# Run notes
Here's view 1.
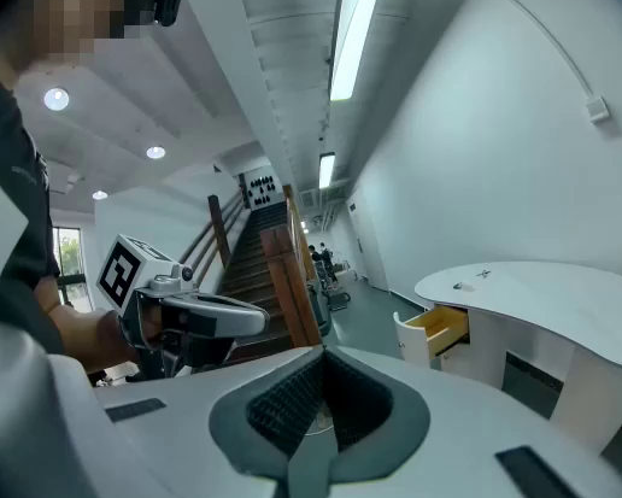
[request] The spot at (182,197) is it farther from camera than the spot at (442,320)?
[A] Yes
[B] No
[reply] A
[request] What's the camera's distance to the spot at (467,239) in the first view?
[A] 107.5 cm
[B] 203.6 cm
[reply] A
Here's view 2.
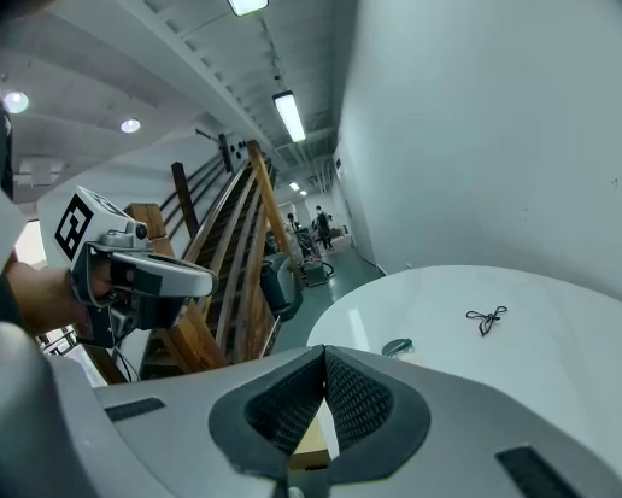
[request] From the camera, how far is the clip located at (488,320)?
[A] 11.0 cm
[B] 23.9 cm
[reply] B
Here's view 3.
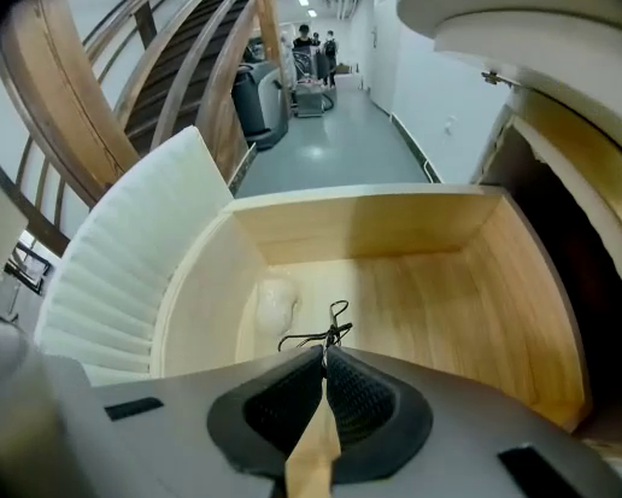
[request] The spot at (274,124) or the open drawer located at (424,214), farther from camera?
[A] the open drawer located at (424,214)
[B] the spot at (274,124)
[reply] B
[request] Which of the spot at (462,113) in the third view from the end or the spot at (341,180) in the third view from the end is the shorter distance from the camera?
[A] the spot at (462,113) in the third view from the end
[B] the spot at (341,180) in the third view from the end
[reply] A
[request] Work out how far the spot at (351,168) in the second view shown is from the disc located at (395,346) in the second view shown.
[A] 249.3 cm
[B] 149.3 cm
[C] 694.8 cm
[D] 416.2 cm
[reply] A
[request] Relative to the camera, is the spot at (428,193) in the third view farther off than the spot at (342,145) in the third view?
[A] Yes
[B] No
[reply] B
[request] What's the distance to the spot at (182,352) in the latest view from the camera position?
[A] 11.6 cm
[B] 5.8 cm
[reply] A
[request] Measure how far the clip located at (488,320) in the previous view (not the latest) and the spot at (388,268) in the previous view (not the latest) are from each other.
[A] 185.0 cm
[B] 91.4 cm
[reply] A
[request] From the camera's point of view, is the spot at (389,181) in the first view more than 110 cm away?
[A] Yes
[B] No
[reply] A
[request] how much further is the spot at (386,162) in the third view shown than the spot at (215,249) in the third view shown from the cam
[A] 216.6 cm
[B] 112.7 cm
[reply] B
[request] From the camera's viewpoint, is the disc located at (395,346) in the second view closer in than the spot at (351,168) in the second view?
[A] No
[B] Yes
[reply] B
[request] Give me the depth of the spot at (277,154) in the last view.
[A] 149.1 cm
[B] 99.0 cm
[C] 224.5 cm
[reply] A
